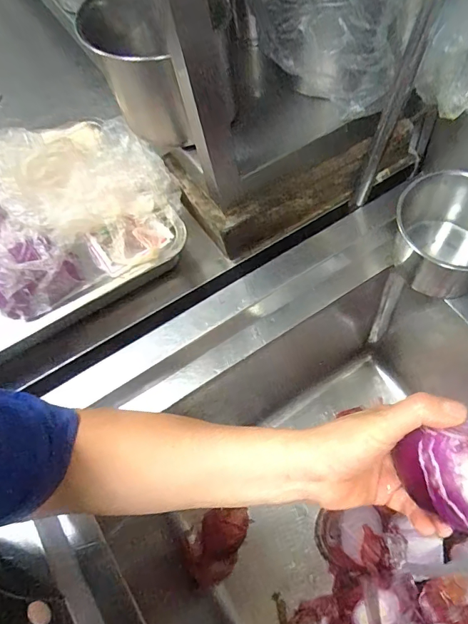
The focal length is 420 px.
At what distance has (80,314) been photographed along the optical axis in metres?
0.510

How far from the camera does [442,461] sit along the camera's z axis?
23.0 cm

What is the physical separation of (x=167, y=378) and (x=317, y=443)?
0.804 ft

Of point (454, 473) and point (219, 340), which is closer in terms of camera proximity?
point (454, 473)

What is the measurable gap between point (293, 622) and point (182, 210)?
584 millimetres

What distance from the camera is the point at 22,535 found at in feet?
1.374

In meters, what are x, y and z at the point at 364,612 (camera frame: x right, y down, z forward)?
(0.172, 0.395, 0.496)

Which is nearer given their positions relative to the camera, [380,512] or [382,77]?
[382,77]

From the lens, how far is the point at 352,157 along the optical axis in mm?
522

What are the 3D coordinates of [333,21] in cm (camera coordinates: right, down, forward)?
(10.2, -28.4, 43.4)

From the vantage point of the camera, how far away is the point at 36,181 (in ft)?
1.690

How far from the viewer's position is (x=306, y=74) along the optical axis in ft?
1.572

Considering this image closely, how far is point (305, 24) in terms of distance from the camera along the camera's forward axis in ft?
1.470

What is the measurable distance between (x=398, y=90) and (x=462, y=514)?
408mm

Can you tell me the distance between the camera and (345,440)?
0.259 m

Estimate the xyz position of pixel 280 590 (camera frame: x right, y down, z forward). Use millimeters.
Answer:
(70, 416, 585)

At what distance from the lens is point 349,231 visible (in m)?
0.518

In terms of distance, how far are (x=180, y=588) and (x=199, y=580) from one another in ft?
0.100

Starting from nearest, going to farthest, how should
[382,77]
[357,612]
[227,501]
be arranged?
[227,501] → [382,77] → [357,612]

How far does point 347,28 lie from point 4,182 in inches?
15.42

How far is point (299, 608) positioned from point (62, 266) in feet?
1.845

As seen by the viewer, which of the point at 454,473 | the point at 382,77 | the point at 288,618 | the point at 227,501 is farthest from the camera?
the point at 288,618

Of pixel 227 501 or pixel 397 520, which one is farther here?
pixel 397 520
